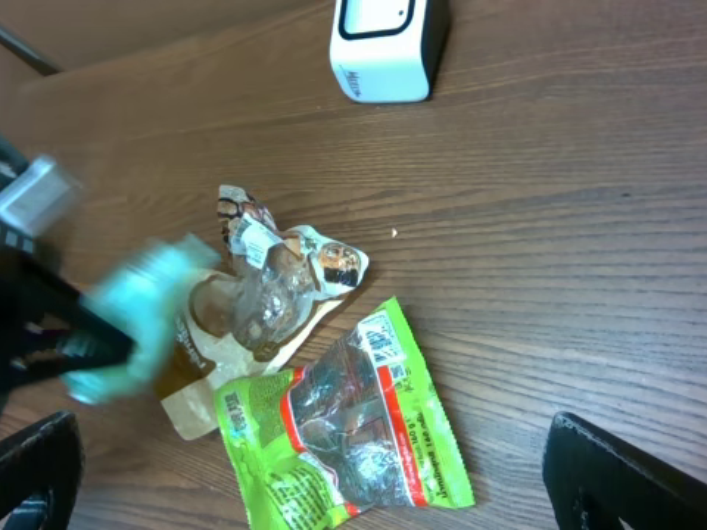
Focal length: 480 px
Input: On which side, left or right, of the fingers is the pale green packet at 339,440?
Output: right
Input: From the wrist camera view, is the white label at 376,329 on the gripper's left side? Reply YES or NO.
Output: NO
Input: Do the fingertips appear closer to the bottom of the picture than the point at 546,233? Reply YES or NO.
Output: YES
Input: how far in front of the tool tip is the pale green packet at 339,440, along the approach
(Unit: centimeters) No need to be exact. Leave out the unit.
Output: 18
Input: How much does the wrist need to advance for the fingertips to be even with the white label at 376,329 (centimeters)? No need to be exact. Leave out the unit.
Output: 23
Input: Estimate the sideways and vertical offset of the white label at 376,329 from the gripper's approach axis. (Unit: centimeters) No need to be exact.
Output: right: 5; down: 12
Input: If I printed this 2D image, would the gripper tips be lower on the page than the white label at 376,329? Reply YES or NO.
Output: YES
